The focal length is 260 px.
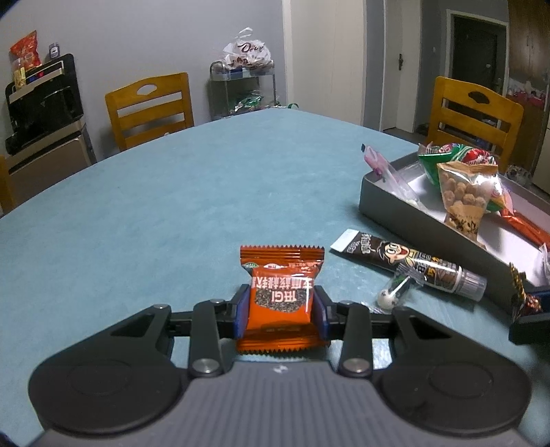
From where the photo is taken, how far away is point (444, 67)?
2.43 m

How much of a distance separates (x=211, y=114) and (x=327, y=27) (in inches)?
48.23

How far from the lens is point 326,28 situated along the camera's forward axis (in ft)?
4.94

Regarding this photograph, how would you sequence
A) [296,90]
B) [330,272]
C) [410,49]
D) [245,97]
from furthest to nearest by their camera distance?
[410,49] > [296,90] > [245,97] > [330,272]

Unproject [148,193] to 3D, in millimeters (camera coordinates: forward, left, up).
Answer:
(300, 170, 48)

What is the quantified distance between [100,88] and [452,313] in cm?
143.0

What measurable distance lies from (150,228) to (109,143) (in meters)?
1.18

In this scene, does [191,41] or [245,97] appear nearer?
[191,41]

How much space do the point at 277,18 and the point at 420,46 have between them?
205.0 centimetres

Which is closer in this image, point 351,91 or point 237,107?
point 237,107

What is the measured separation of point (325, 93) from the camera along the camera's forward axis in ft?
6.15

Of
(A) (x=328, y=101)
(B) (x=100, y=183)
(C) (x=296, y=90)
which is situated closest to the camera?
(B) (x=100, y=183)

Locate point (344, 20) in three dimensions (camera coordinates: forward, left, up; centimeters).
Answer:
(156.0, -56.4, 178.6)

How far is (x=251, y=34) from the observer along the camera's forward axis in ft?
3.33

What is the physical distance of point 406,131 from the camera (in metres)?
2.77

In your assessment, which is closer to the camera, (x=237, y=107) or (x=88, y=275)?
(x=88, y=275)

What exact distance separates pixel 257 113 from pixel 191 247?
477 millimetres

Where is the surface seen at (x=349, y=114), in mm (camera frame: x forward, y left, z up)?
(2101, -657, 1060)

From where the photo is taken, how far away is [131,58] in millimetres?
881

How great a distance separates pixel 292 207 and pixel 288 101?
5.167ft

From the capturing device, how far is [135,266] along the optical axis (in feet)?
0.66

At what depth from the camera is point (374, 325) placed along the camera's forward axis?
0.300 ft

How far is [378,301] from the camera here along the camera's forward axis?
0.15 m
